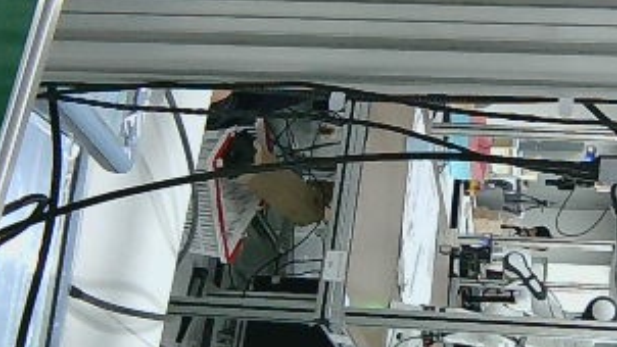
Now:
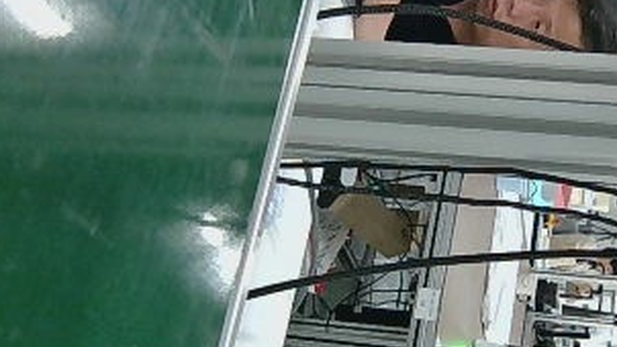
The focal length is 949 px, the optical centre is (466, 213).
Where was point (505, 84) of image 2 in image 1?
[289, 9]
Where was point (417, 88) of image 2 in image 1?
[210, 15]
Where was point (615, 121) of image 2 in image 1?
[385, 37]
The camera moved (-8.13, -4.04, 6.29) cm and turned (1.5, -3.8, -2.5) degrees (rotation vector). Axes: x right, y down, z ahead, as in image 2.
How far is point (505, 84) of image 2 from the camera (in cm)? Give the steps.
Same point in image 1: (289, 9)
Lens distortion: small
Without the rotation = (289, 9) rotated by (-1.5, 3.8, 2.5) degrees = (363, 31)
Shift in x = 363 - 505 = -142 px
Pixels from centre = 363 - 466 = -103 px
Depth = (focal length * move right - pixels from centre * move ahead) / shift = (949 * (-8.13) - (-103) * 6.29) / (-142) = (-7715.37 - (-647.87)) / (-142) = -7067.5 / (-142) = 49.8 cm
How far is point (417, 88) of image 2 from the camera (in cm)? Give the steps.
Same point in image 1: (210, 15)
Lens distortion: small
Without the rotation = (210, 15) rotated by (-1.5, 3.8, 2.5) degrees = (286, 34)
Shift in x = 286 - 417 = -131 px
Pixels from centre = 286 - 466 = -180 px
Depth = (focal length * move right - pixels from centre * move ahead) / shift = (949 * (-8.13) - (-180) * 6.29) / (-131) = (-7715.37 - (-1132.2)) / (-131) = -6583.17 / (-131) = 50.3 cm
